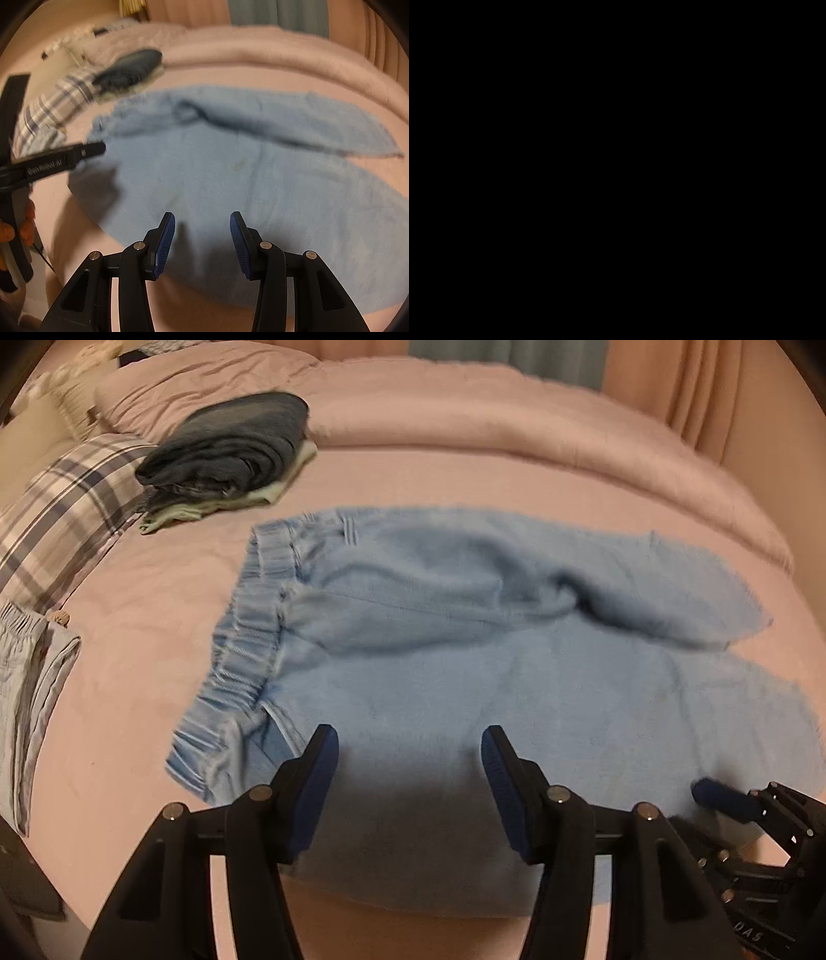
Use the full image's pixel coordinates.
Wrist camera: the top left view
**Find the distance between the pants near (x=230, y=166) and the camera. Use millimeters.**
164 millimeters.

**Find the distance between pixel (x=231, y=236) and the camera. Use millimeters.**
121 millimeters.

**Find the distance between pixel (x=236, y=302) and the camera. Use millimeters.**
86 millimeters.

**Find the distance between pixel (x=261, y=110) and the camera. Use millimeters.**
203 millimeters.

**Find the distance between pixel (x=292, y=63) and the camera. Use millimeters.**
314 millimeters.

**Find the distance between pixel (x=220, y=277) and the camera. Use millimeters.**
101 millimeters.

